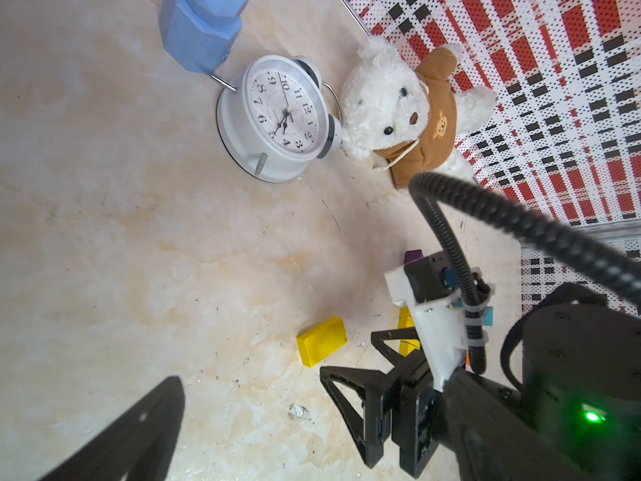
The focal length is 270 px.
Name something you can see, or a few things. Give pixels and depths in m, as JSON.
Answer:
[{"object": "white alarm clock", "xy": [279, 117], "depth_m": 0.272}, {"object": "teddy bear", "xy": [396, 108], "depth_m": 0.342}]

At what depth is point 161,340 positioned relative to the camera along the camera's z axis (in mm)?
218

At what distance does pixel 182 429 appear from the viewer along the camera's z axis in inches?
8.65

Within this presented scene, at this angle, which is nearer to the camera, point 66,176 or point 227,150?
point 66,176

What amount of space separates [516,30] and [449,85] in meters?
0.18

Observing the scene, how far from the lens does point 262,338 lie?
0.27 meters

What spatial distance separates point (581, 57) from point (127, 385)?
2.476ft

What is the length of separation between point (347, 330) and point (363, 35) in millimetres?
450

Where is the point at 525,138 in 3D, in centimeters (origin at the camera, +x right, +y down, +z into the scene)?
(46.4, -21.9, 62.4)

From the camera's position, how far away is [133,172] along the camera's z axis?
0.22 meters

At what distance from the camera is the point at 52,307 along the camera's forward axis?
0.591 ft

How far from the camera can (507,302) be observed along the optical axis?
72.1 centimetres

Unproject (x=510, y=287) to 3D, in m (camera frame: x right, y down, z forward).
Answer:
(0.519, 0.119, 0.754)

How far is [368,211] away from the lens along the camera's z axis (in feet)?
1.33

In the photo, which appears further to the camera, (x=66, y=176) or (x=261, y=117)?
(x=261, y=117)

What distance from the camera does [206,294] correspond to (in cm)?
24.5

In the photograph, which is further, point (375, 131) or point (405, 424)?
point (375, 131)

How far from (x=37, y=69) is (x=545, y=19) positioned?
2.135 ft
